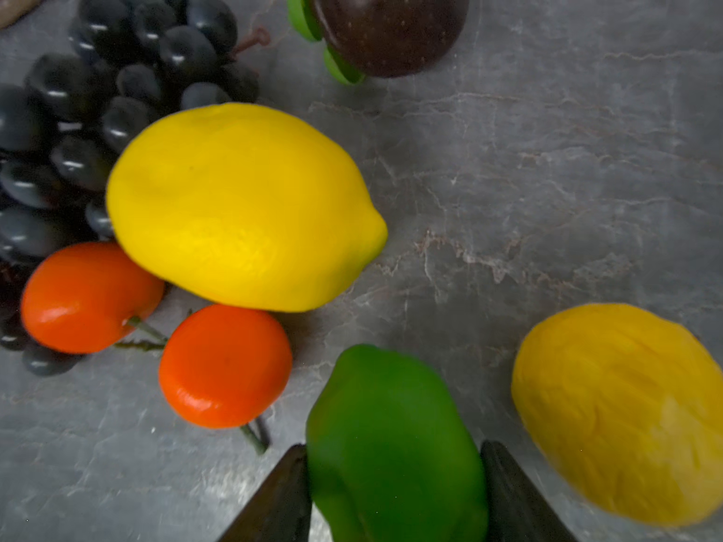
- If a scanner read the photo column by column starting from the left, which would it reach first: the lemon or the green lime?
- The lemon.
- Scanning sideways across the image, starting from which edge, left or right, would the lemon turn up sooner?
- Left.
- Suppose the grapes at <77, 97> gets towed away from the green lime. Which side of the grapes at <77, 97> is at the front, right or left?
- Left.
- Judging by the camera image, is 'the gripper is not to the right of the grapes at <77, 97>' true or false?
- False.
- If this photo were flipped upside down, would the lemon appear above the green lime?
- No.
